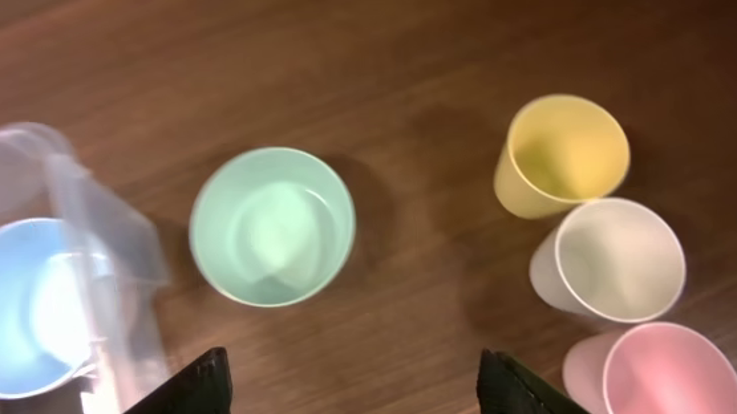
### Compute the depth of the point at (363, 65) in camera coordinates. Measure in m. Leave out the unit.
0.403

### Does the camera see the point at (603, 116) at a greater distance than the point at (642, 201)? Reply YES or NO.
NO

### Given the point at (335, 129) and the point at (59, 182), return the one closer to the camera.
point at (59, 182)

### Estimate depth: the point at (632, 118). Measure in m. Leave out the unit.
0.378

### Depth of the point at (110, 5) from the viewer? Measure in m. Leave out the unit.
0.434

